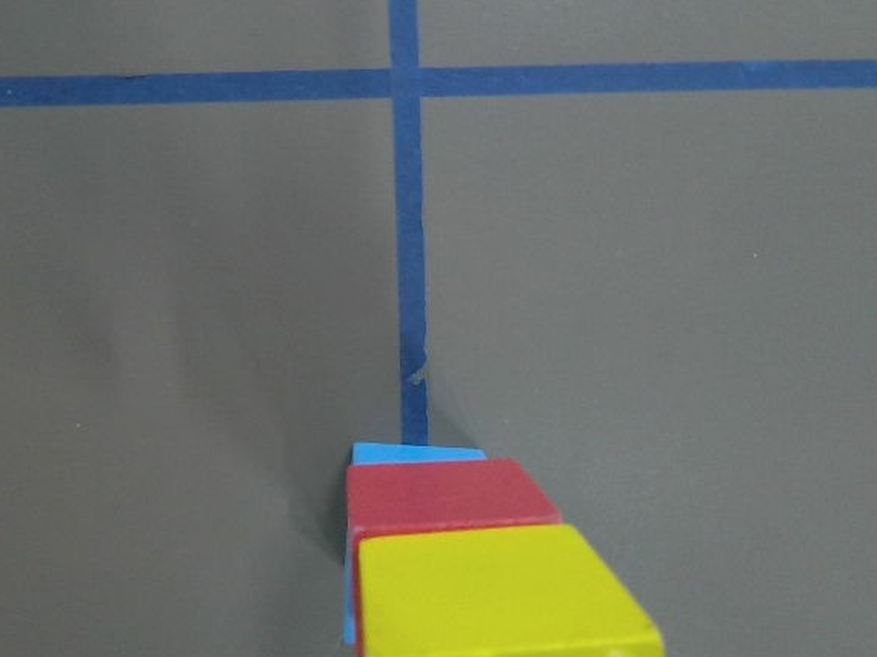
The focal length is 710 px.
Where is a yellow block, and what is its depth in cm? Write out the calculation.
Location: (519, 602)
Edge pixels: (360, 601), (636, 601)
Apparent size = 636 − 360 = 276 px
Physical size ≈ 5.3 cm
Distance = focal length × physical size ÷ apparent size = 710 × 5.3 ÷ 276 = 13.6 cm
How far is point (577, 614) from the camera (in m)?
0.133
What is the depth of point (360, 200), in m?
0.253
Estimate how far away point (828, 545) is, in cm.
27.3
